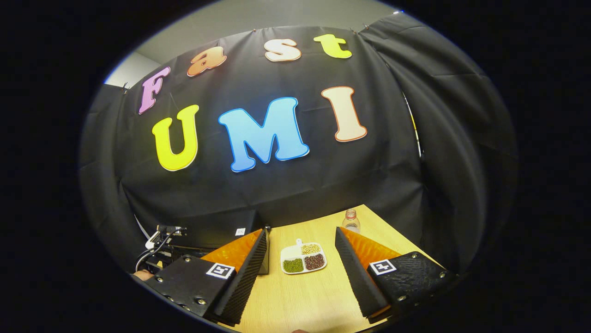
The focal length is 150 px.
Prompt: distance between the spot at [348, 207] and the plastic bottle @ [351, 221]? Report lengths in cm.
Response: 39.4 cm.

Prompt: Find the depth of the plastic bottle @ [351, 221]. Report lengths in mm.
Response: 365 mm.

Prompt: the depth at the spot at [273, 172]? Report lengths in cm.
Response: 65.0 cm.

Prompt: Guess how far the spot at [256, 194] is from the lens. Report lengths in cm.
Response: 65.2 cm.

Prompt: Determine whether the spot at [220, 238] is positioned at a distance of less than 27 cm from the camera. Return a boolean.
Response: False

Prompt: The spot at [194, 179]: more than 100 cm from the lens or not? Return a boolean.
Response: False

